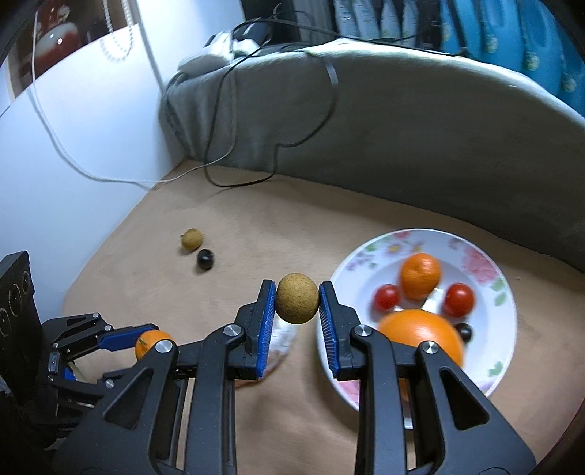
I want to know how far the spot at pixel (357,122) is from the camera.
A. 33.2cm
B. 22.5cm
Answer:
B
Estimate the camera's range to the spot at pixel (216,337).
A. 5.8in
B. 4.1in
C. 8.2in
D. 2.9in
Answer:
D
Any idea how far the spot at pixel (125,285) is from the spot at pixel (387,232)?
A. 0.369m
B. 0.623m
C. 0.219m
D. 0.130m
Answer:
A
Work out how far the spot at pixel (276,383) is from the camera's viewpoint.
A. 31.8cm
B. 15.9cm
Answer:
B
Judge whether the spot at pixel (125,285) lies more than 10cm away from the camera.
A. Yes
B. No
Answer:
A
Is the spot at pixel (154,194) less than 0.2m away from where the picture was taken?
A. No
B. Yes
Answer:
A
